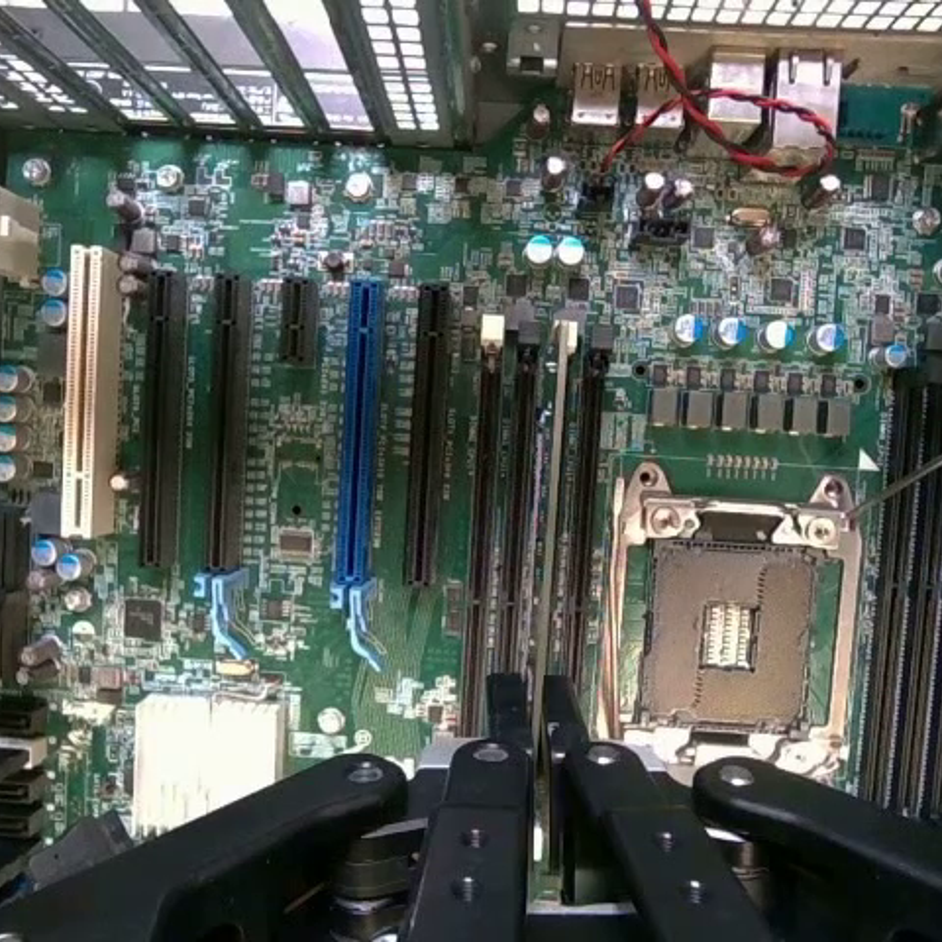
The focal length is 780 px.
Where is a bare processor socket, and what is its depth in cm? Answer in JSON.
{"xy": [736, 628], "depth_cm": 23.7}
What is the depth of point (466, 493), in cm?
23.9
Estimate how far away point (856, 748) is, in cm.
24.0
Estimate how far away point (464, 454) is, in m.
0.24
